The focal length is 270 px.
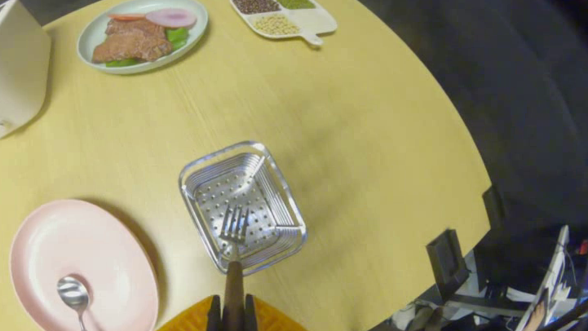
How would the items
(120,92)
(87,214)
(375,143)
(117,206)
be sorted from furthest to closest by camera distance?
(375,143), (120,92), (117,206), (87,214)

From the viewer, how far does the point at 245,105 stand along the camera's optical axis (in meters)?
0.331

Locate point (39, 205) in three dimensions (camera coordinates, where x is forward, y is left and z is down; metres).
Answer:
(0.214, 0.308, 0.045)

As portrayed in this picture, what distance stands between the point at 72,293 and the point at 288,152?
32.7 cm

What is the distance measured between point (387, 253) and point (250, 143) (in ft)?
0.826

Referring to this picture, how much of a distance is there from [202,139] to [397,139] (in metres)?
0.278

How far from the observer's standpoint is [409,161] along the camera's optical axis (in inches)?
15.00

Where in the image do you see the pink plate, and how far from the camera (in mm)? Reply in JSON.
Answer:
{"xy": [81, 259], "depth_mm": 210}

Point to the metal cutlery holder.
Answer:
(212, 173)

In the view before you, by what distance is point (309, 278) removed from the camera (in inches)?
11.35

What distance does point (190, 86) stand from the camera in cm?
32.0

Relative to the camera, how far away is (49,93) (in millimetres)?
254

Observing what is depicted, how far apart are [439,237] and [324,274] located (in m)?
0.201

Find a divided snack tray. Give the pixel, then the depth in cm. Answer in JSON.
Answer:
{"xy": [282, 12], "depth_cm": 39.1}

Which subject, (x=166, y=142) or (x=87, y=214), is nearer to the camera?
(x=87, y=214)

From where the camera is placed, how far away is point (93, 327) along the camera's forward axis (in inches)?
7.36

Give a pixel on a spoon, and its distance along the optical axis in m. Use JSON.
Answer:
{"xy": [77, 303], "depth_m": 0.184}

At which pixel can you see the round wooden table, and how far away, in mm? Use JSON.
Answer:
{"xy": [366, 136], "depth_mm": 369}

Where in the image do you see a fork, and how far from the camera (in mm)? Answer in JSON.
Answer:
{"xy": [235, 237], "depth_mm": 256}

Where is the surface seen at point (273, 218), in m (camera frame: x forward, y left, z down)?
(0.274, 0.021, 0.063)

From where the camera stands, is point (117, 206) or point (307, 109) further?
point (307, 109)

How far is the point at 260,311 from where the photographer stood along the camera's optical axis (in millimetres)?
109

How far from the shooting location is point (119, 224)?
8.71 inches
